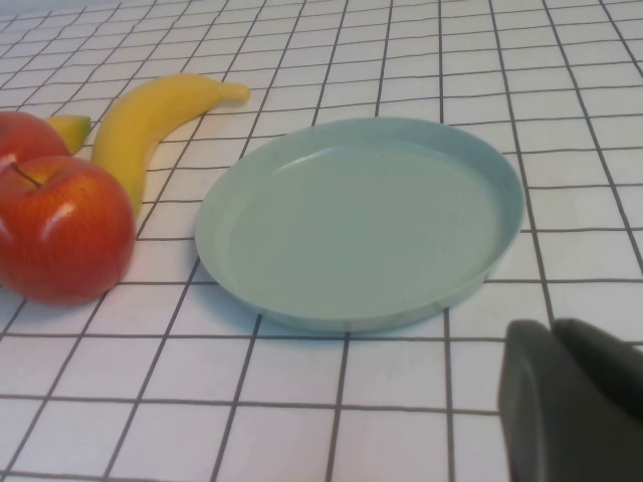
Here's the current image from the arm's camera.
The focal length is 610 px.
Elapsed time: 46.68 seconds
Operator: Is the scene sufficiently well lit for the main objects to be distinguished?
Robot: Yes, the scene is lit well enough for the main objects to be clearly distinguished.
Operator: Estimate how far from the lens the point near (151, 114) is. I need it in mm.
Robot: 450
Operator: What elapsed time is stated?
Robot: 46.68 seconds
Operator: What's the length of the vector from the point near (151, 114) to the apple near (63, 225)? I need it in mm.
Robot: 169
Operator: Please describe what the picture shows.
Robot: The picture shows an empty pale blue-green plate on a white surface with a dark grid pattern, with red apples and a banana to its left and a dark gripper part at the lower right.
